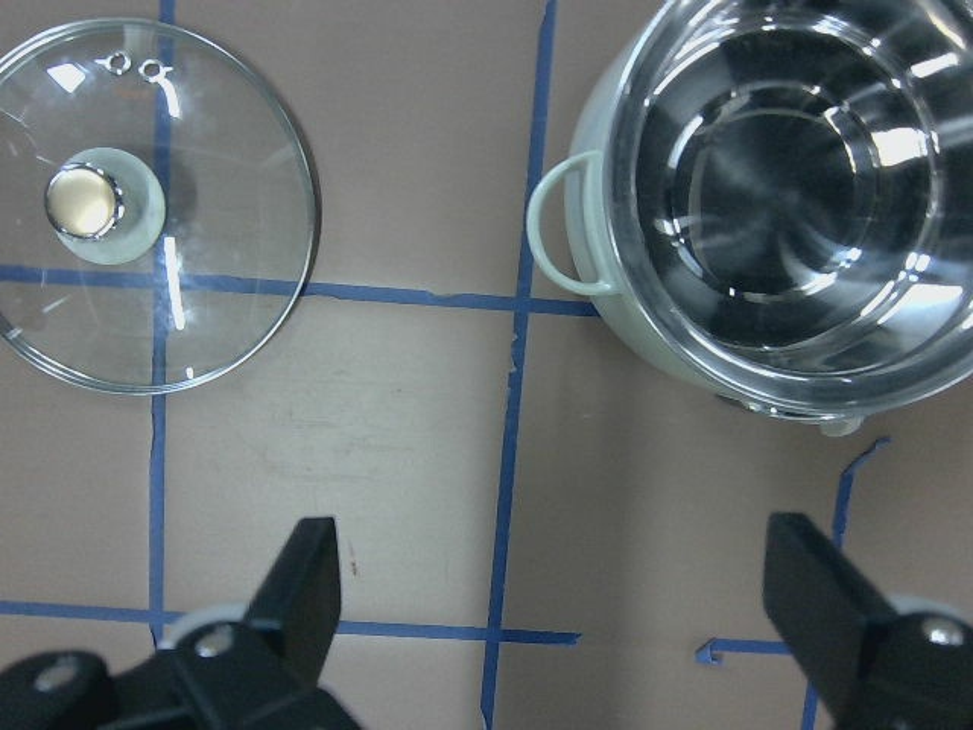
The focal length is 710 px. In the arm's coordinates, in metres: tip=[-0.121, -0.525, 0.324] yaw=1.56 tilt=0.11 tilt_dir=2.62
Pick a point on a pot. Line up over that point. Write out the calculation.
Pot: at (765, 174)
Spot straight below the gripper: (502, 365)
Error right in the image ≈ 0.157 m
Error up in the image ≈ 0.117 m
Image right, in the arm's axes = (cos(yaw), sin(yaw)) = (cos(1.56), sin(1.56)) = (0.011, 1.000)
Image up, in the arm's axes = (-sin(yaw), cos(yaw)) = (-1.000, 0.011)
Move = error right × image right + error up × image up = 0.157 × (0.011, 1.000) + 0.117 × (-1.000, 0.011) = (-0.115, 0.158) m
New position = tip + move = (-0.121, -0.525) + (-0.115, 0.158) = (-0.236, -0.367) m
Distance to move = √((-0.115)² + 0.158²) = 0.195 m
Lined up already (within 0.02 m)? 0.195 ≥ 0.02, so no
